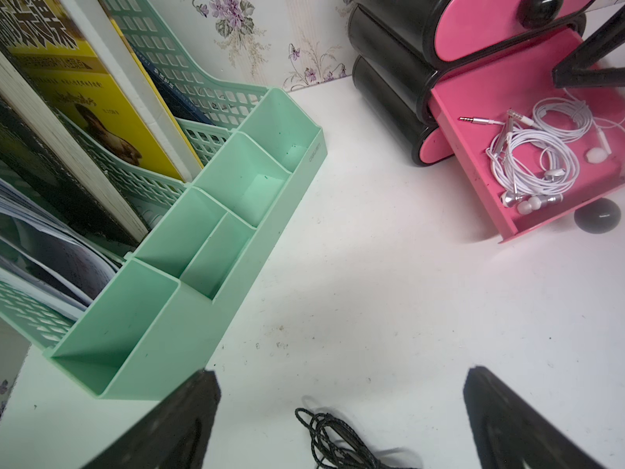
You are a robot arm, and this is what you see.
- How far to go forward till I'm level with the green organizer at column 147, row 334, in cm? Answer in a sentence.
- In the gripper's forward direction, the gap from the tips to the green organizer measures 7.6 centimetres.
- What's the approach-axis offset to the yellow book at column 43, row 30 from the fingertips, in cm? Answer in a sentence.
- The approach-axis offset between the TCP and the yellow book at column 43, row 30 is 21.9 centimetres.
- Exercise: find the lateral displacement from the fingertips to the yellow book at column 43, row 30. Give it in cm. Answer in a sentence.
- Measured sideways from the fingers, the position of the yellow book at column 43, row 30 is 26.3 centimetres to the left.
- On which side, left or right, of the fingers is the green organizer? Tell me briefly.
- Measured against the claw, the green organizer lies left.
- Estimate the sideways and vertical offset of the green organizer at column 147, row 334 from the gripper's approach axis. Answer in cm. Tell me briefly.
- Move 14.0 centimetres to the left and 6.0 centimetres down.
